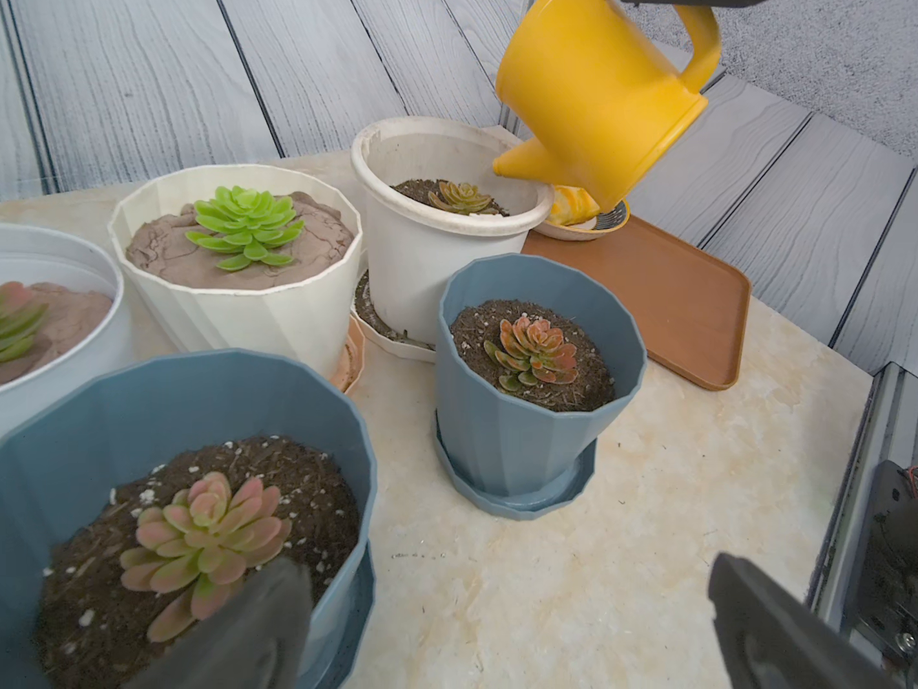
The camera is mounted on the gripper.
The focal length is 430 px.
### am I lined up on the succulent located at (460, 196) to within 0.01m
No

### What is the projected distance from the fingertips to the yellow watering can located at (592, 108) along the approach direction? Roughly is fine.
24cm

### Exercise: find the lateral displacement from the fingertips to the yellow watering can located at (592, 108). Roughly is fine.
Right 6cm

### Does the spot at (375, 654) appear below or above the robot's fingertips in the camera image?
Below

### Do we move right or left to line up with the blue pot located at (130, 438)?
Left

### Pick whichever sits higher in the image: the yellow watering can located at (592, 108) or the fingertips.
The yellow watering can located at (592, 108)

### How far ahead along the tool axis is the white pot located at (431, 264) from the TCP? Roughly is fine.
26cm

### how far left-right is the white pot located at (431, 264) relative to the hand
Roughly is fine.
Left 5cm

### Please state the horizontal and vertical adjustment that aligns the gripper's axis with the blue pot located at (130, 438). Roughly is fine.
Left 16cm, then down 4cm

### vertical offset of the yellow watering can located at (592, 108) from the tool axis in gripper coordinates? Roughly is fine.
Up 8cm

